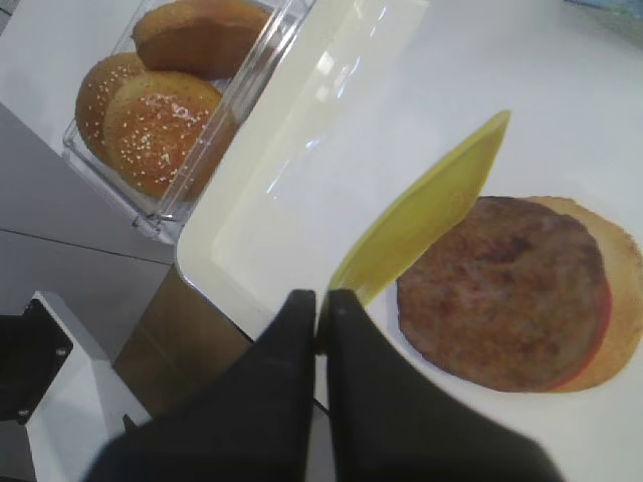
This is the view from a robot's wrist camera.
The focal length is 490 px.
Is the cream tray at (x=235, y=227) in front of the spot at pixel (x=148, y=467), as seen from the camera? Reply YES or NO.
NO
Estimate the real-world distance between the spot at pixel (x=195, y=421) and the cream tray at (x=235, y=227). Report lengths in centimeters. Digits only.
29.2
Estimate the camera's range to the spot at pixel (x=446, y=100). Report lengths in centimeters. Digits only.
29.3
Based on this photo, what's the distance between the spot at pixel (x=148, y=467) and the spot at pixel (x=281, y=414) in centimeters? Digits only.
1.9
